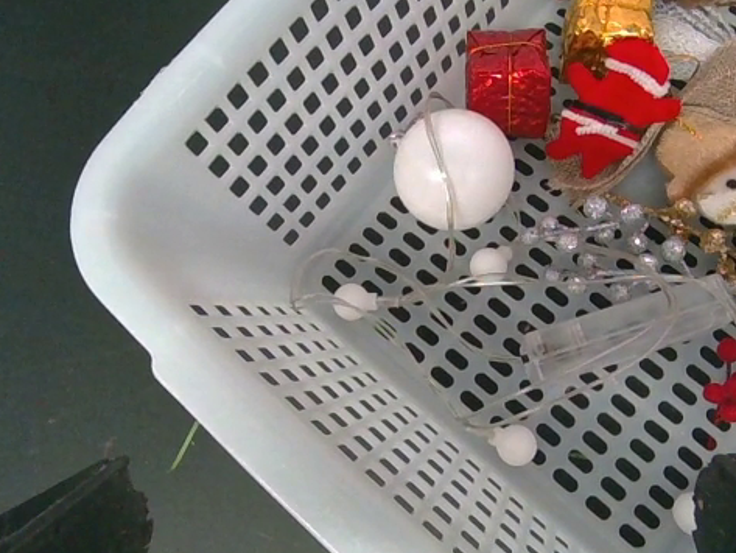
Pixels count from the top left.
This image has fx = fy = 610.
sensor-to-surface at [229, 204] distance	0.225 m
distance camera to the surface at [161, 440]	0.273 m
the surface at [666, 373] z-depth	0.240 m
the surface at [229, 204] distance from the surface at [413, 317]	0.090 m
